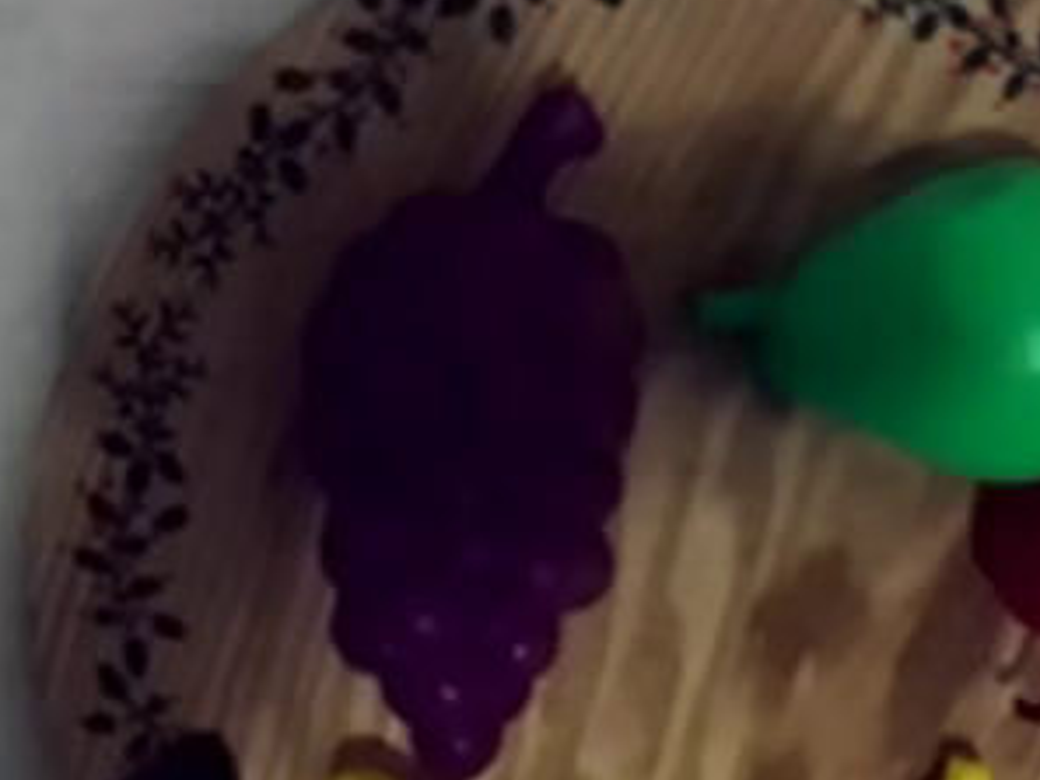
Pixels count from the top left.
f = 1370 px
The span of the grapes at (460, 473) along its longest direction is 0.12 m.
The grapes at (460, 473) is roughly 0.06 m across.
